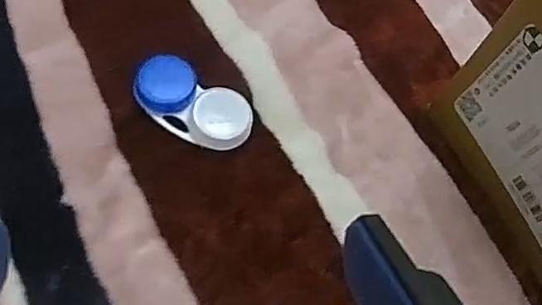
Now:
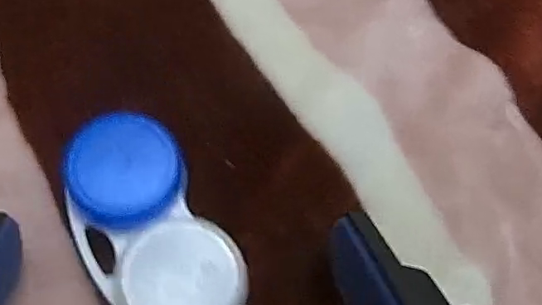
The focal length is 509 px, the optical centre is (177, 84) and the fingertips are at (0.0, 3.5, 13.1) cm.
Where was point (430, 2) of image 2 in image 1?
[320, 3]
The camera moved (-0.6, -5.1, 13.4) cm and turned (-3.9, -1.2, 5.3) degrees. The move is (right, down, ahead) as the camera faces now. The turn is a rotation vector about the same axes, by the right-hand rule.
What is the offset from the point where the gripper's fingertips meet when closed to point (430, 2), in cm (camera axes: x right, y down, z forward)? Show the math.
In image 1: (320, 3)
Lens distortion: too large to triangulate
Estimated depth ≈ 18.3 cm
Right of the camera ≈ 10.1 cm
Down from the camera ≈ -3.3 cm
Offset = (right, down, depth) - fingertips = (10.1, -3.3, 18.3) - (0.0, 3.5, 13.1) = (10.1, -6.8, 5.2) cm
Between the fingers? no
